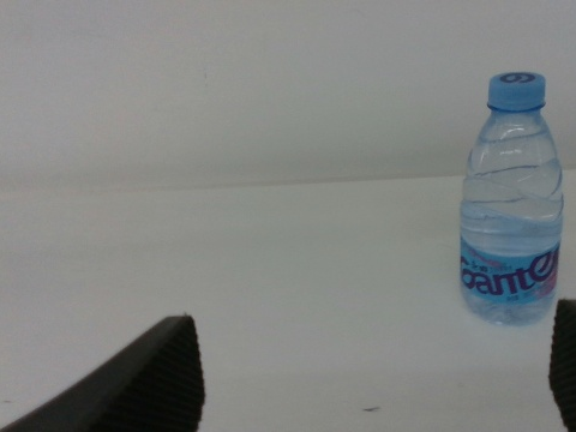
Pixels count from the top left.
Question: Would the gripper's fingertips need to travel 6 in or less in a straight line to reach the blue cap at (516, 88)?
Options: Yes | No
Answer: No

Question: I need the bottle lined up with the gripper without moving the gripper. Should I move it left or right, as it appears in the image?
Options: right | left
Answer: left

Question: In the image, to move the blue cap at (516, 88) to the bottle, is the direction down or up?
Options: down | up
Answer: down

